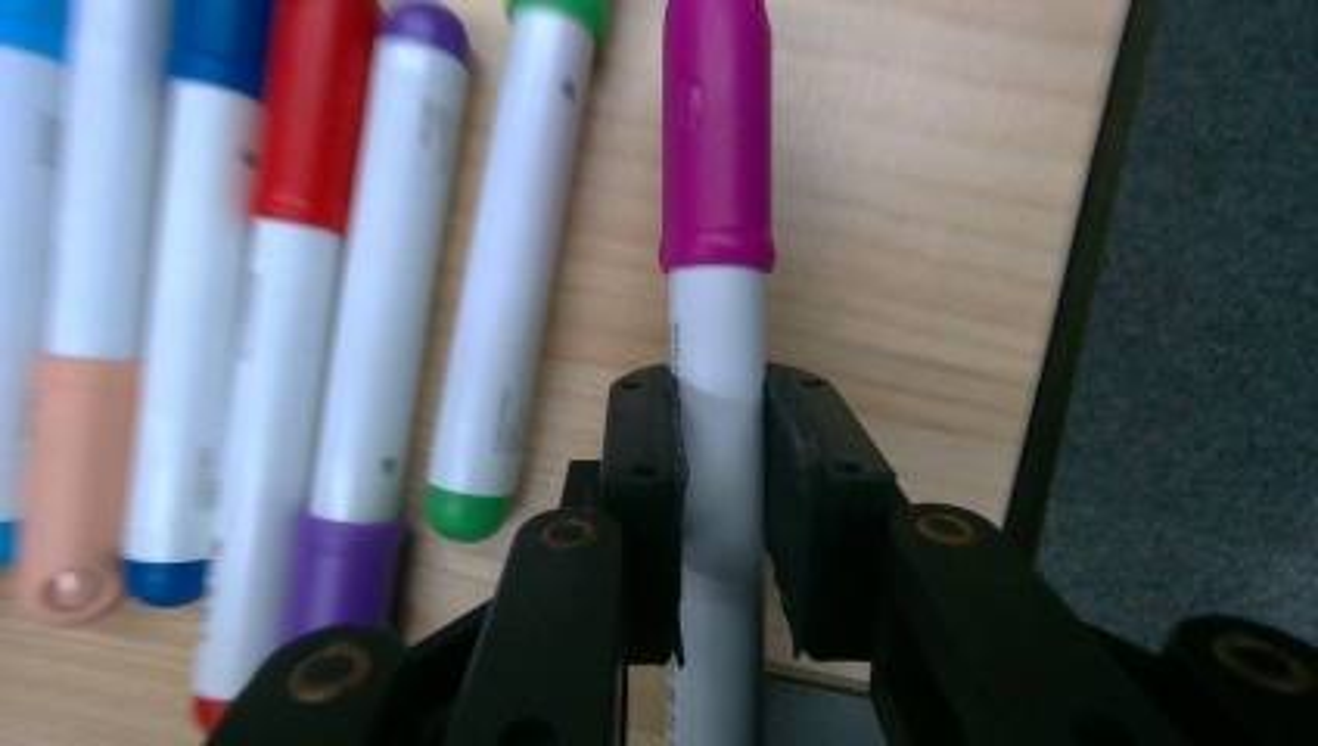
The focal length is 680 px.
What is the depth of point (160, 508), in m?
0.115
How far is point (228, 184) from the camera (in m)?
0.115
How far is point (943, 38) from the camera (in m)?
0.124
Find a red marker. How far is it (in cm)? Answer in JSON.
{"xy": [287, 281], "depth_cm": 11.3}
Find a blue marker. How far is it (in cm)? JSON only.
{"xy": [188, 293], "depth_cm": 11.4}
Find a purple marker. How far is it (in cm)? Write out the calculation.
Location: (374, 312)
Opposite edges: (337, 318), (423, 330)
Size in pixels = sqrt((423 - 337)^2 + (330 - 318)^2) = 87 px
Real size ≈ 1.4 cm
Distance from the camera = focal length * real size / size in pixels = 680 * 1.4 / 87 = 10.9 cm
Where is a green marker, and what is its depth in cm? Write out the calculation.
Location: (508, 265)
Opposite edges: (467, 260), (553, 275)
Size in pixels = sqrt((553 - 467)^2 + (275 - 260)^2) = 87 px
Real size ≈ 1.5 cm
Distance from the camera = focal length * real size / size in pixels = 680 * 1.5 / 87 = 11.7 cm
